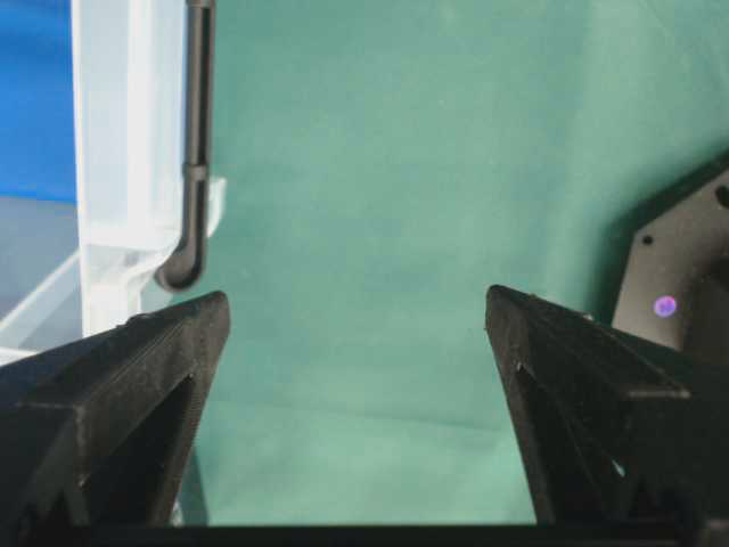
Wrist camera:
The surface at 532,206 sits 12.7 in from the camera.
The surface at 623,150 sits 12.2 in from the camera.
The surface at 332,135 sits 12.3 in from the camera.
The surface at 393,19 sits 11.5 in from the camera.
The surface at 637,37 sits 11.5 in from the camera.
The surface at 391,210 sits 12.8 in from the camera.
